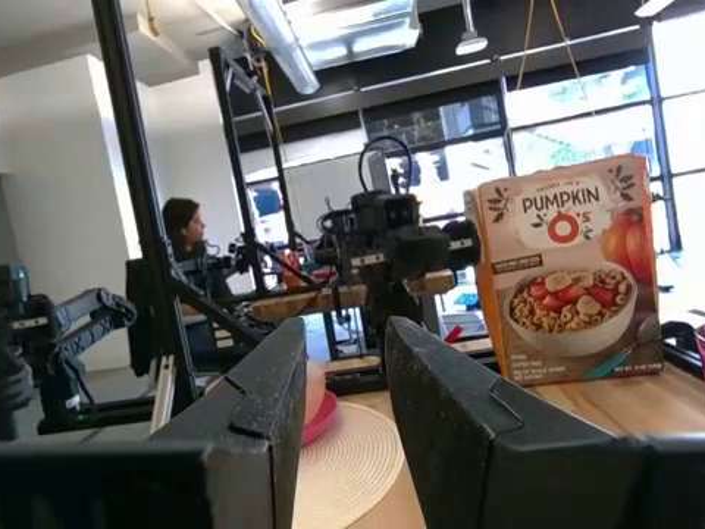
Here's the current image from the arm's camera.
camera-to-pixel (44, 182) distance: 13.3 feet
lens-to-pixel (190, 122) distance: 15.8 feet
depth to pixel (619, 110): 15.8 feet
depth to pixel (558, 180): 2.3 feet
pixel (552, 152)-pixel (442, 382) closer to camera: pixel (442, 382)
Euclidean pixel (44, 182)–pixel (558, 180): 15.2 feet
